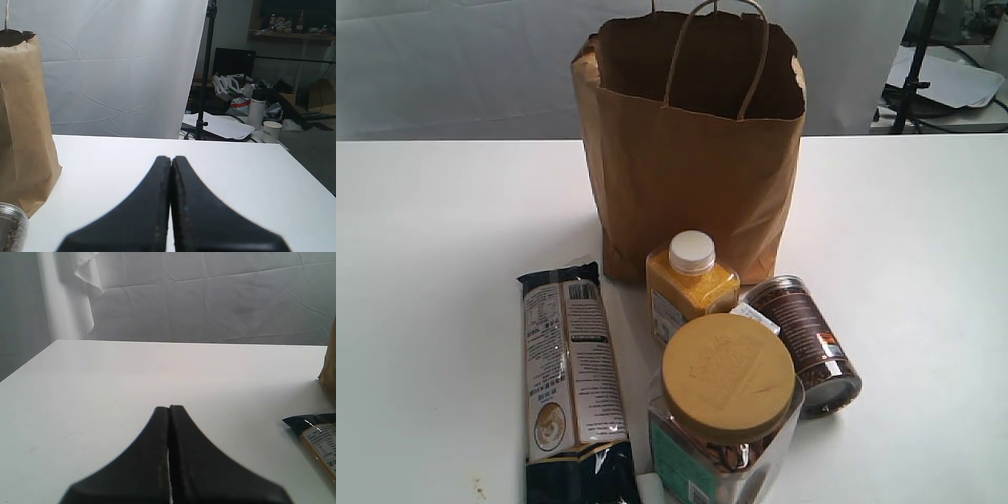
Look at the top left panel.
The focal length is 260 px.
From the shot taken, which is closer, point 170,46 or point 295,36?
point 170,46

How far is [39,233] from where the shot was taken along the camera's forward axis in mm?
366

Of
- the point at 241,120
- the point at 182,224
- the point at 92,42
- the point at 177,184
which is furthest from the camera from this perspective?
the point at 241,120

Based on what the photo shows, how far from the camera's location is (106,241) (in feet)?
0.17

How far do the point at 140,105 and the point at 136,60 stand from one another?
7.02 inches

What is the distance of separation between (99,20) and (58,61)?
21.2 cm

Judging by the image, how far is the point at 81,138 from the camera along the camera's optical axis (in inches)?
26.73

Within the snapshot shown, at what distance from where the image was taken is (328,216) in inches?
17.70

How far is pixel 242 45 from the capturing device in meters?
3.35

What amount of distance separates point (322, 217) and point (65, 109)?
894 mm

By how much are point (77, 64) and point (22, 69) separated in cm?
66.8

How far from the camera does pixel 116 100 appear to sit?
3.359ft

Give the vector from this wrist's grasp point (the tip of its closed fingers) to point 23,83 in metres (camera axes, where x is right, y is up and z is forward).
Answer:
(-0.187, 0.074, 0.216)

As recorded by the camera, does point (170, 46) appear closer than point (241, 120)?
Yes

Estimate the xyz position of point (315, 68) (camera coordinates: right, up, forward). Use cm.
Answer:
(180.2, 57.4, 317.7)

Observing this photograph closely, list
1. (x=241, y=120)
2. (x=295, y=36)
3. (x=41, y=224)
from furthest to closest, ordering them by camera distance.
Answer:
(x=295, y=36) > (x=241, y=120) > (x=41, y=224)

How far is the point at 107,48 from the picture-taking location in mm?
961

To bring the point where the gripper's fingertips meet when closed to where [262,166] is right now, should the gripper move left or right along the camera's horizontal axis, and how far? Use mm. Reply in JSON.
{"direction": "right", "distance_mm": 219}

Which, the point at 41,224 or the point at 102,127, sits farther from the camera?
the point at 102,127

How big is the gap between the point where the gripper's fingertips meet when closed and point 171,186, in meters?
0.02

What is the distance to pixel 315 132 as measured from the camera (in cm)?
264.3

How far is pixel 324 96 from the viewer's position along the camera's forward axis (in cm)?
303.8

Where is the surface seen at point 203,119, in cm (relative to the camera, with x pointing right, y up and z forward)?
(15.6, -1.8, 112.4)

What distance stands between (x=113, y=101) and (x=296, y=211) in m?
0.75

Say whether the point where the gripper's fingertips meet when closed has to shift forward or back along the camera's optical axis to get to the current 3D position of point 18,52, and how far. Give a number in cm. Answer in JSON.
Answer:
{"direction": "forward", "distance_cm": 20.0}

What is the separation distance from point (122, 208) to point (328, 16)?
374.6 centimetres

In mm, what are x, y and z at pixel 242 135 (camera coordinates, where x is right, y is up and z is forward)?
(307, -84, 1058)
